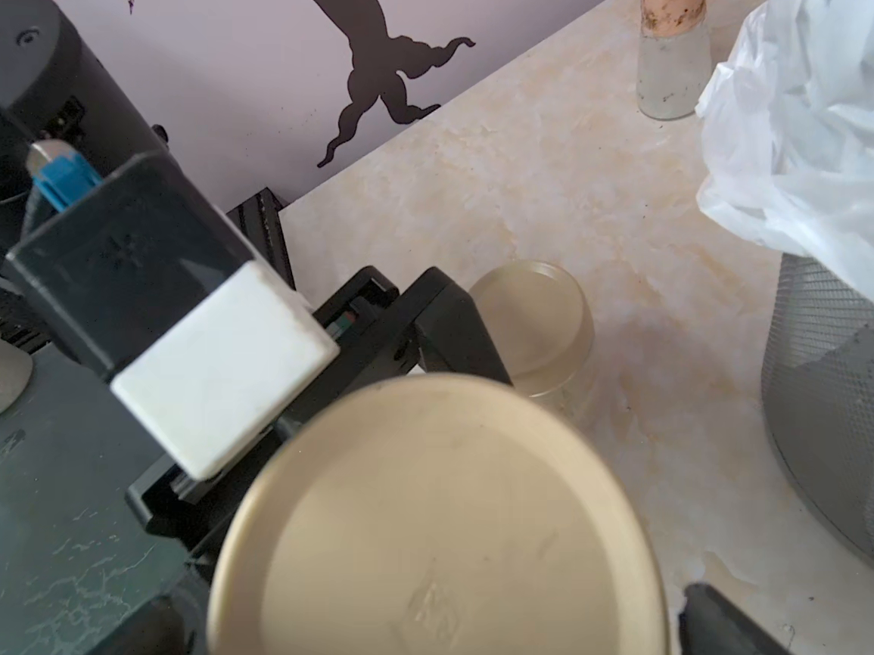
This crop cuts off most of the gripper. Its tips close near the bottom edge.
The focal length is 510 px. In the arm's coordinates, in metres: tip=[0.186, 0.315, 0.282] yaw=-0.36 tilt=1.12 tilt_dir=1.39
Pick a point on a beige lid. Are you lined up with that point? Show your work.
Beige lid: at (437, 621)
Spot straight below the gripper: (435, 621)
Gap right in the picture ~ 0.002 m
Gap up in the picture ~ 0.000 m
Picture right, in the arm's axes = (cos(yaw), sin(yaw)) = (cos(-0.36), sin(-0.36)) = (0.936, -0.352)
Picture up, in the arm's axes = (-sin(yaw), cos(yaw)) = (0.352, 0.936)
Move = gap right * picture right + gap up * picture up = 0.002 * (0.936, -0.352) + 0.000 * (0.352, 0.936) = (0.002, -0.001) m
New position = tip + move = (0.186, 0.315) + (0.002, -0.001) = (0.188, 0.314) m
Length of the move = sqrt(0.002**2 + (-0.001)**2) = 0.002 m
Lined up (within 0.02 m)? 0.002 < 0.02, so yes
